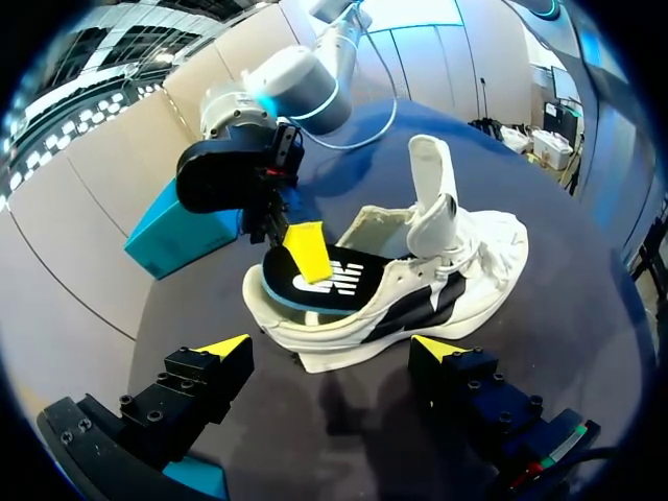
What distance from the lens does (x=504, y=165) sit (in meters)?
0.307

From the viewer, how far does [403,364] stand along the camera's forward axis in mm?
187

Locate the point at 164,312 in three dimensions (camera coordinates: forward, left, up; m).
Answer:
(0.365, 0.363, -0.123)

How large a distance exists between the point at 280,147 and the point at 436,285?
0.159m

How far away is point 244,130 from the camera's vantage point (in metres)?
0.189

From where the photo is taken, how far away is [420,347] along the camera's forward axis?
90mm

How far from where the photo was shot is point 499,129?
57.95 inches

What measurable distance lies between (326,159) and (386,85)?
1807 mm

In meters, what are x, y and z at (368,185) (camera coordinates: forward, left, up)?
(0.389, -0.068, 0.130)

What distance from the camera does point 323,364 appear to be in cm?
19.7

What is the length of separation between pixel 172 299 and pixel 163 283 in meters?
0.105

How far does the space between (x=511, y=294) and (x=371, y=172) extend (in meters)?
0.335

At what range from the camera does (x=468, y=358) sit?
0.066 meters

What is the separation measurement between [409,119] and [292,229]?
640 millimetres

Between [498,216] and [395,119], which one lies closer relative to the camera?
[498,216]

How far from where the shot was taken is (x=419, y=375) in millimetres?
85

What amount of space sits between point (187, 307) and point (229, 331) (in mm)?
144

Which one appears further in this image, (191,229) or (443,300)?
(191,229)

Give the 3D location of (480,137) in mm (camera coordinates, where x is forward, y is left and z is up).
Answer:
(391, -363, 290)

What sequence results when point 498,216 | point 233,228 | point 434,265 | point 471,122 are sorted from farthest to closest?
point 471,122 > point 233,228 > point 498,216 > point 434,265

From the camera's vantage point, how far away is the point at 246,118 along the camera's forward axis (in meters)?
0.203

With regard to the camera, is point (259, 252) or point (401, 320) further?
point (259, 252)

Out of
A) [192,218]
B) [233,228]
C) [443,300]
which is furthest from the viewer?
[233,228]
